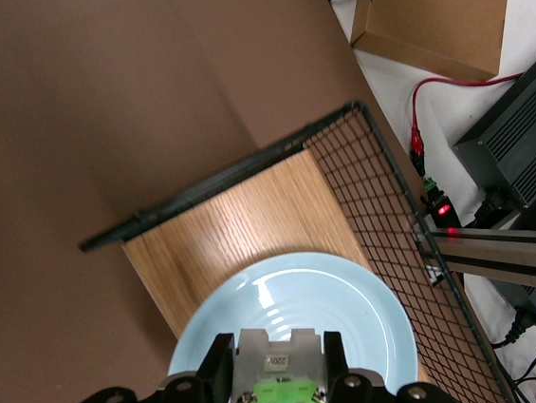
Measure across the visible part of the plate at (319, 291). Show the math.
Real size: about 16.1 cm
Edges: (198, 309), (411, 328)
Size in pixels = sqrt((411 - 198)^2 + (328 - 309)^2) = 214 px
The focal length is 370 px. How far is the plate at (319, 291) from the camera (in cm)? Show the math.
Depth = focal length * real size / size in pixels = 370 * 16.1 / 214 = 27.8 cm
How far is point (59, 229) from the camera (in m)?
0.375
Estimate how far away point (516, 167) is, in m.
0.472
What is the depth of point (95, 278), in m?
0.384
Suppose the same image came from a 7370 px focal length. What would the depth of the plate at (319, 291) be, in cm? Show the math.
Depth = focal length * real size / size in pixels = 7370 * 16.1 / 214 = 554.5 cm
